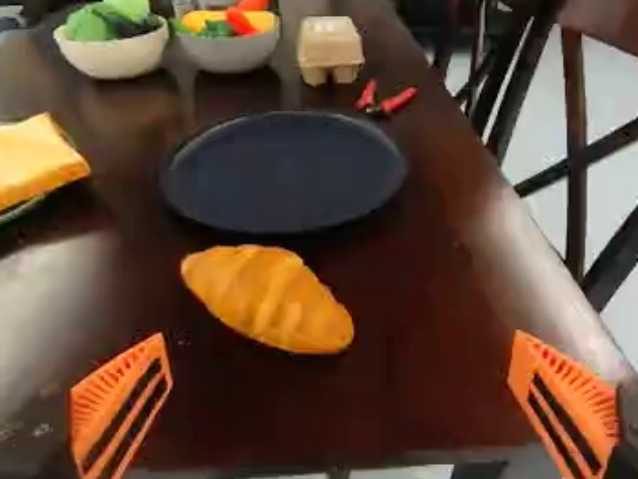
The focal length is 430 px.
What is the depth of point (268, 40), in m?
0.673
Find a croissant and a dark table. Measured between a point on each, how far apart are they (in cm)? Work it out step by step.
Croissant: pixel (267, 299), depth: about 28.3 cm
Dark table: pixel (443, 381), depth: about 27.9 cm
Difference across the image: about 12.6 cm
Depth difference = 28.3 - 27.9 = 0.4 cm
Straight-line distance = sqrt(difference across the image^2 + depth difference^2) = sqrt(12.6^2 + 0.4^2) = 12.6 cm
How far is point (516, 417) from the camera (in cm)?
26.0
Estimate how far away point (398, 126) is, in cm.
56.6
